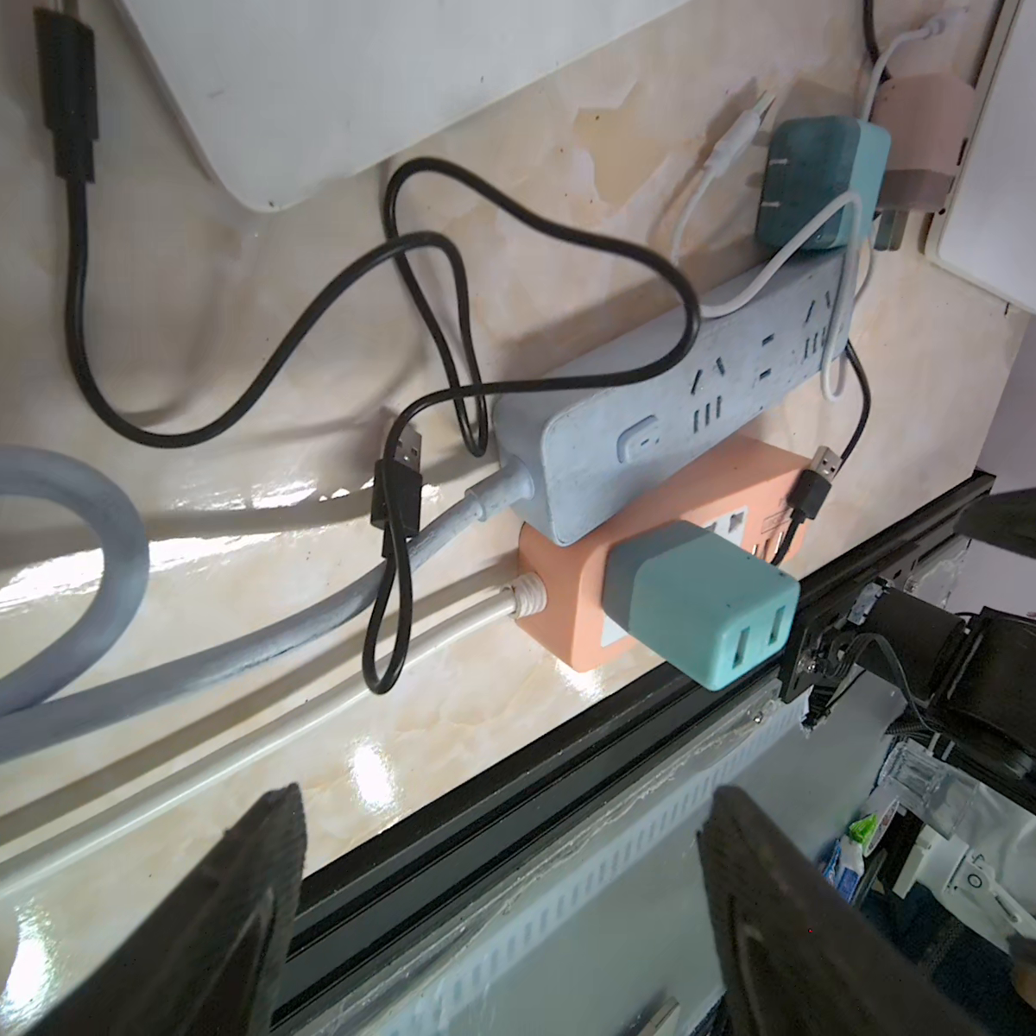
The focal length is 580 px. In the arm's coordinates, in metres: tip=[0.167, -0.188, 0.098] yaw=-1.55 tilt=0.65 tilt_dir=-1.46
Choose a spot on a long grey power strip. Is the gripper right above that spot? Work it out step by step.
Long grey power strip: pixel (602, 444)
Where the gripper would land: (300, 593)
Offset right in the picture ~ 0.085 m
Offset up in the picture ~ 0.030 m
Picture right, in the arm's axes = (cos(yaw), sin(yaw)) = (cos(-1.55), sin(-1.55)) = (0.021, -1.000)
Picture up, in the arm's axes = (-sin(yaw), cos(yaw)) = (1.000, 0.021)
Move = offset right * picture right + offset up * picture up = 0.085 * (0.021, -1.000) + 0.030 * (1.000, 0.021) = (0.032, -0.084) m
New position = tip + move = (0.167, -0.188) + (0.032, -0.084) = (0.199, -0.272) m
Length of the move = sqrt(0.032**2 + (-0.084)**2) = 0.090 m
Lined up (within 0.02 m)? 0.090 >= 0.02, so no
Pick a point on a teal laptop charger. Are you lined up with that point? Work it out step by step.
Teal laptop charger: pixel (705, 602)
Where the gripper would land: (300, 593)
Offset right in the picture ~ 0.094 m
Offset up in the picture ~ -0.007 m
Picture right, in the arm's axes = (cos(yaw), sin(yaw)) = (cos(-1.55), sin(-1.55)) = (0.021, -1.000)
Picture up, in the arm's axes = (-sin(yaw), cos(yaw)) = (1.000, 0.021)
Move = offset right * picture right + offset up * picture up = 0.094 * (0.021, -1.000) + (-0.007) * (1.000, 0.021) = (-0.005, -0.094) m
New position = tip + move = (0.167, -0.188) + (-0.005, -0.094) = (0.162, -0.282) m
Length of the move = sqrt((-0.005)**2 + (-0.094)**2) = 0.094 m
Lined up (within 0.02 m)? 0.094 >= 0.02, so no
